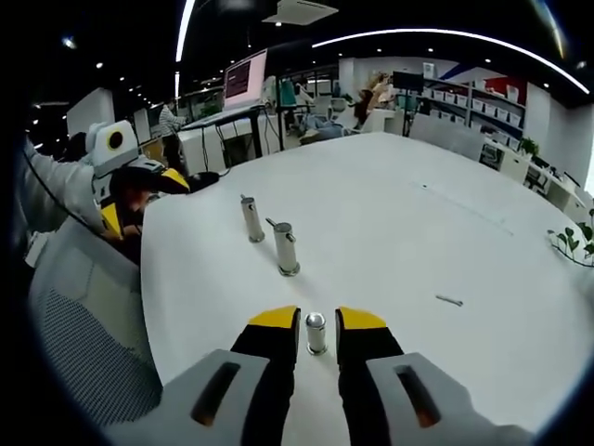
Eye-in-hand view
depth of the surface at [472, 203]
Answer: 34.2 cm, roughly.
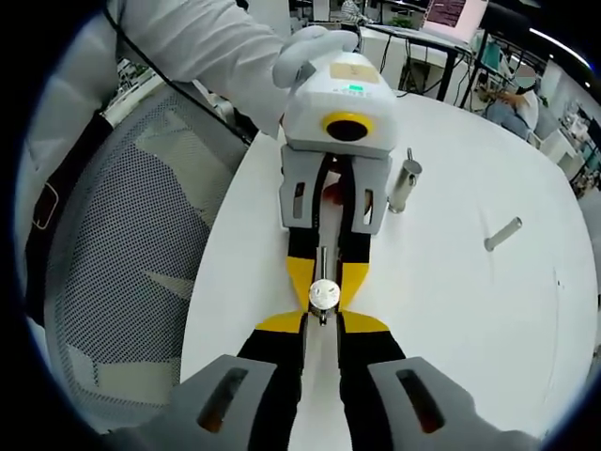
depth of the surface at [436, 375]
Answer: 4.5 cm, roughly.
